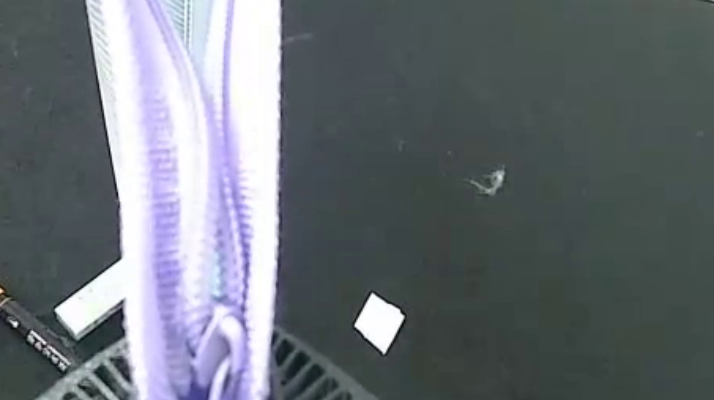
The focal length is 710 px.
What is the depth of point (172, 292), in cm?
10.6
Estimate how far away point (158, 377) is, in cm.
10.3
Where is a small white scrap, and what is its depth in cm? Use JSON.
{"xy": [380, 323], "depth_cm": 35.4}
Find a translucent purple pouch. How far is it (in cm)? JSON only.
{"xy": [185, 85], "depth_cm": 10.5}
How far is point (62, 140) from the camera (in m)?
0.37
